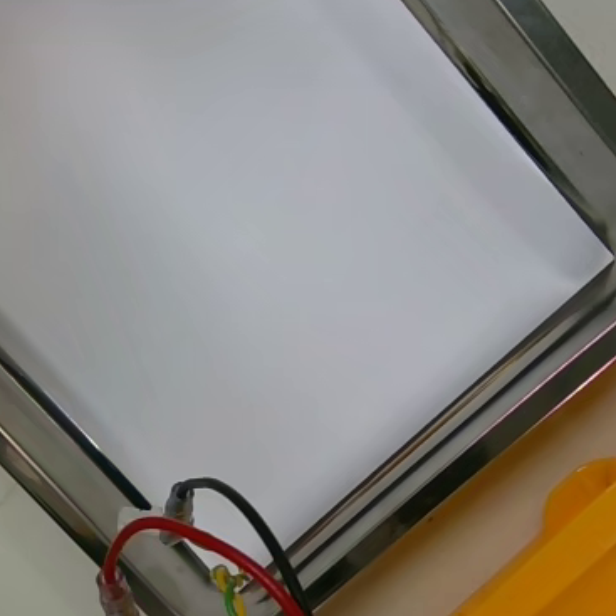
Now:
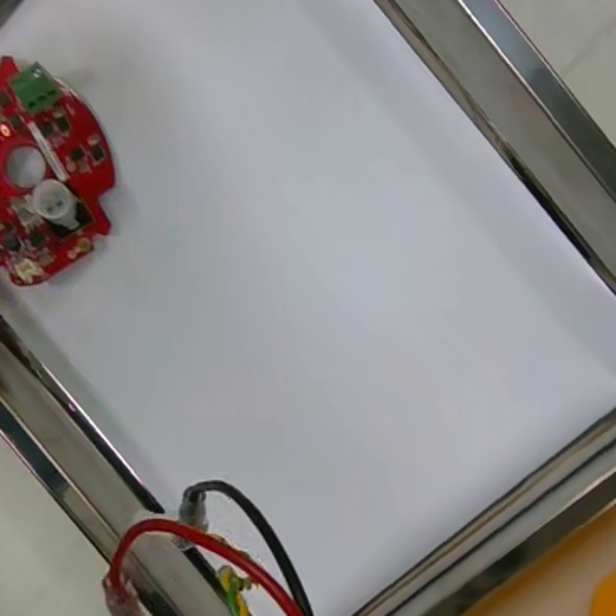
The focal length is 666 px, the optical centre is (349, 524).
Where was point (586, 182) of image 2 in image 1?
[519, 54]
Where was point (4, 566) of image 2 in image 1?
out of view
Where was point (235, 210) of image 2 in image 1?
[143, 105]
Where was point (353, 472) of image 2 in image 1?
[288, 390]
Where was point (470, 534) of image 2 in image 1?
[414, 450]
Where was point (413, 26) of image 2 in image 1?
out of view
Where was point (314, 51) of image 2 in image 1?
out of view
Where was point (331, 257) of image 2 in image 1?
[251, 155]
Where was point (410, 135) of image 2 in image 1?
[329, 11]
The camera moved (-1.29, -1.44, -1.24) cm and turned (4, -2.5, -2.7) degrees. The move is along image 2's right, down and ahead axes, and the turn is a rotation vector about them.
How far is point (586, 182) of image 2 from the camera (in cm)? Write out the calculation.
Same point in image 1: (519, 54)
Lens distortion: too large to triangulate
Depth ≈ 24.4 cm
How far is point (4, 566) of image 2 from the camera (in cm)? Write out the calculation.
Same point in image 1: out of view, so can't triangulate
Depth ≈ 33.0 cm
